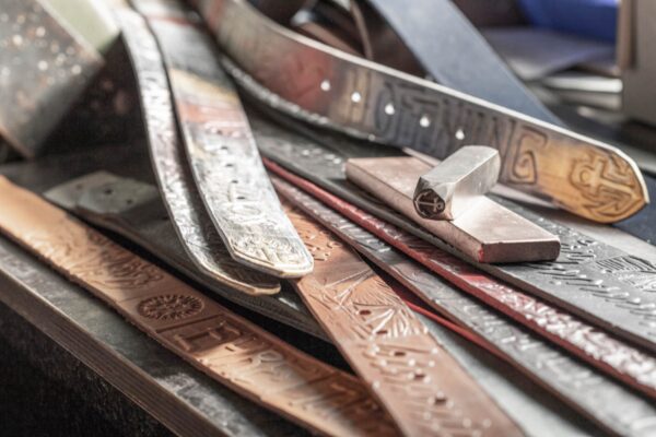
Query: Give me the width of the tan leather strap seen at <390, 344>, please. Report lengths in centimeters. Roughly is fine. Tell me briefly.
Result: 4 cm or so.
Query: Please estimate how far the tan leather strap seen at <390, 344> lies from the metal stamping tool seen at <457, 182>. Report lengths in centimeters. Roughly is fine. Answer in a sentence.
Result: That's roughly 10 cm.
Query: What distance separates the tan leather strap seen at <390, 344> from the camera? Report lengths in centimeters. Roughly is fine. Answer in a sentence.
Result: It's 67 cm away.
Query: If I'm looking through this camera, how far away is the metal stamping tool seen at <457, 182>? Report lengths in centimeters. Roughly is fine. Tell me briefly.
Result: Close to 73 cm.
